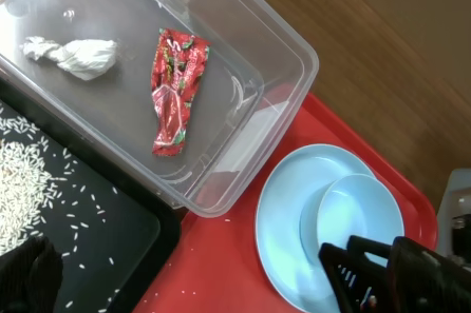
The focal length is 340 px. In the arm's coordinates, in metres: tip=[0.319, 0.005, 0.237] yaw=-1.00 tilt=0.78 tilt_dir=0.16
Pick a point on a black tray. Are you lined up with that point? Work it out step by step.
Black tray: pixel (135, 238)
Where the gripper would land if lowered straight down: (123, 227)
Gap right in the picture ≈ 0.012 m
Gap up in the picture ≈ -0.010 m
Picture right, in the arm's axes = (cos(yaw), sin(yaw)) = (cos(-1.00), sin(-1.00)) = (0.540, -0.841)
Picture up, in the arm's axes = (-sin(yaw), cos(yaw)) = (0.841, 0.540)
Move = gap right × picture right + gap up × picture up = 0.012 × (0.540, -0.841) + (-0.010) × (0.841, 0.540) = (-0.002, -0.015) m
New position = tip + move = (0.319, 0.005) + (-0.002, -0.015) = (0.317, -0.010) m
Distance to move = √((-0.002)² + (-0.015)²) = 0.015 m
Lined up (within 0.02 m)? 0.015 < 0.02, so yes
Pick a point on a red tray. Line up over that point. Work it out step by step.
Red tray: pixel (210, 287)
Where the gripper would land if lowered straight down: (123, 227)
Gap right in the picture ≈ 0.088 m
Gap up in the picture ≈ -0.056 m
Picture right, in the arm's axes = (cos(yaw), sin(yaw)) = (cos(-1.00), sin(-1.00)) = (0.540, -0.841)
Picture up, in the arm's axes = (-sin(yaw), cos(yaw)) = (0.841, 0.540)
Move = gap right × picture right + gap up × picture up = 0.088 × (0.540, -0.841) + (-0.056) × (0.841, 0.540) = (0.000, -0.104) m
New position = tip + move = (0.319, 0.005) + (0.000, -0.104) = (0.319, -0.099) m
Distance to move = √(0.000² + (-0.104)²) = 0.104 m
Lined up before moving (within 0.02 m)? 0.104 ≥ 0.02, so no
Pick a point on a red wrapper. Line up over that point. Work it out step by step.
Red wrapper: pixel (183, 52)
Where the gripper would land if lowered straight down: (123, 227)
Gap right in the picture ≈ 0.045 m
Gap up in the picture ≈ 0.180 m
Picture right, in the arm's axes = (cos(yaw), sin(yaw)) = (cos(-1.00), sin(-1.00)) = (0.540, -0.841)
Picture up, in the arm's axes = (-sin(yaw), cos(yaw)) = (0.841, 0.540)
Move = gap right × picture right + gap up × picture up = 0.045 × (0.540, -0.841) + 0.180 × (0.841, 0.540) = (0.176, 0.059) m
New position = tip + move = (0.319, 0.005) + (0.176, 0.059) = (0.495, 0.064) m
Distance to move = √(0.176² + 0.059²) = 0.186 m
Lined up before moving (within 0.02 m)? 0.186 ≥ 0.02, so no
